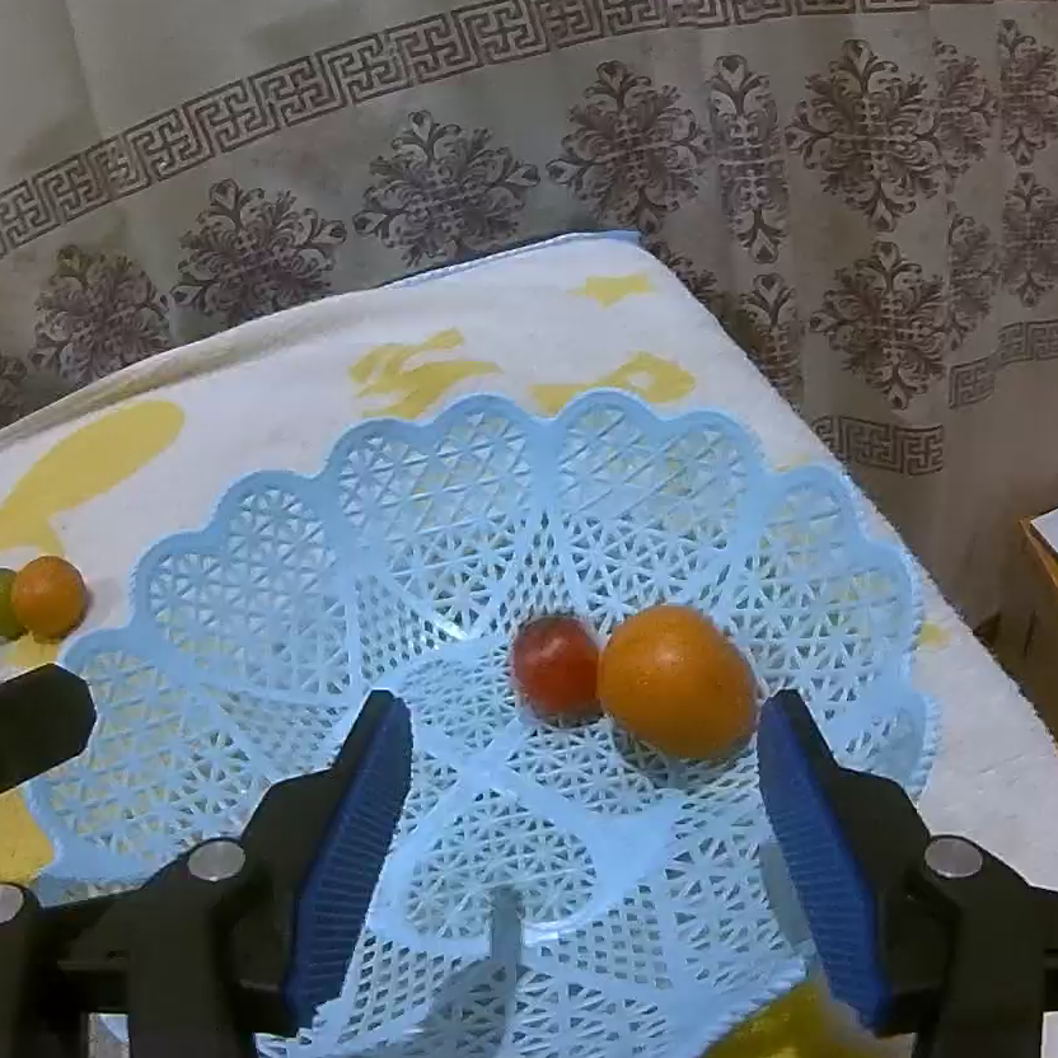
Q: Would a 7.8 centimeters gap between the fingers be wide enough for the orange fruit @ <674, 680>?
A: Yep.
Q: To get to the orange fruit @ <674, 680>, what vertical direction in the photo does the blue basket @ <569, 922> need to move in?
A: Up.
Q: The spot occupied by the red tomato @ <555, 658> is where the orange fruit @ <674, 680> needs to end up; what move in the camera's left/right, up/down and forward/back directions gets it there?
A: 2.8 centimeters left, 0.0 centimeters up, 2.7 centimeters forward.
